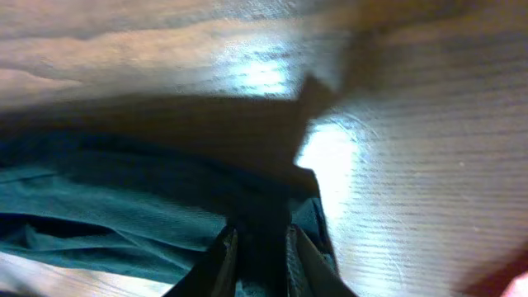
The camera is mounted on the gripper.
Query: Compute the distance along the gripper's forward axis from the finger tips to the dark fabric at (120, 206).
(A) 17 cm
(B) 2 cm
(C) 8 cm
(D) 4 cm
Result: (D)
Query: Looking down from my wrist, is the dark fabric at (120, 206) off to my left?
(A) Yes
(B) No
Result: (A)
